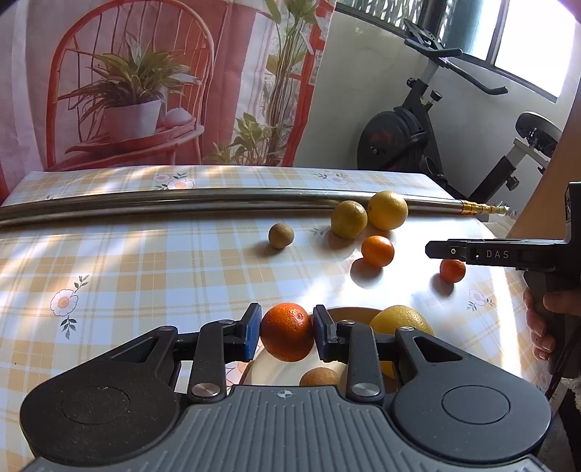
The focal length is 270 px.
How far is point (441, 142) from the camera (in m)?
1.168
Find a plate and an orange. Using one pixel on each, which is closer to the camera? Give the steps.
Plate: at (348, 313), depth ≈ 21.5 cm
Orange: at (287, 332), depth ≈ 12.9 cm
Comparison: 12.9 < 21.5
Closer: orange
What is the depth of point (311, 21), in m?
0.679
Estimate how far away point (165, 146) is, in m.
0.593
